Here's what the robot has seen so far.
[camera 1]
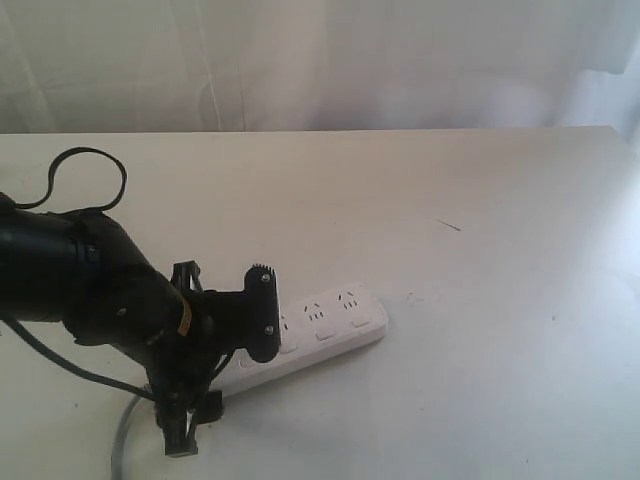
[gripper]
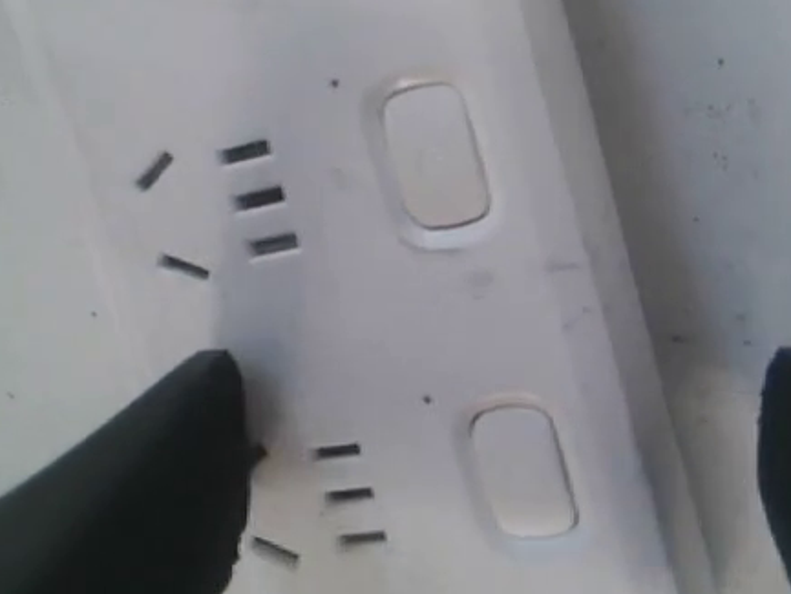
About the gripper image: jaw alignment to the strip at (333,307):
Left by 2.2 cm and up by 1.5 cm.
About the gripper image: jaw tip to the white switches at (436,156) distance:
3.6 cm.
